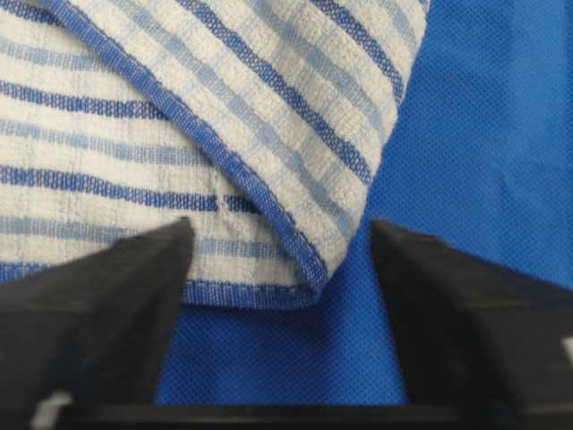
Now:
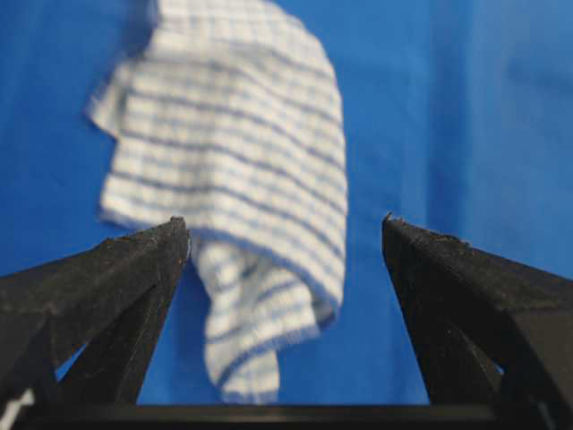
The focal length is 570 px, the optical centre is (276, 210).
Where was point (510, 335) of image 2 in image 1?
on the gripper
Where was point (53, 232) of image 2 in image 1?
out of view
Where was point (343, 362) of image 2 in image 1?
hidden
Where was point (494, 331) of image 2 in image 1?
on the gripper
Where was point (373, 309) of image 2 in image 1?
[460, 152]
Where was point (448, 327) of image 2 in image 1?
on the gripper
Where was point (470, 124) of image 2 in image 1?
out of view
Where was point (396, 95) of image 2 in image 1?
out of view
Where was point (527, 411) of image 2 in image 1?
on the gripper
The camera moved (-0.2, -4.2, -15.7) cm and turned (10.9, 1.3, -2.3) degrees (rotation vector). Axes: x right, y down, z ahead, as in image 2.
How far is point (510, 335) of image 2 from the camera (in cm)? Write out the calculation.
Same point in image 1: it moves with the camera, so can't triangulate
Estimated depth ~ 8.8 cm
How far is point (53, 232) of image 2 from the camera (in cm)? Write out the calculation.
Same point in image 1: out of view, so can't triangulate
Estimated depth ~ 36.0 cm
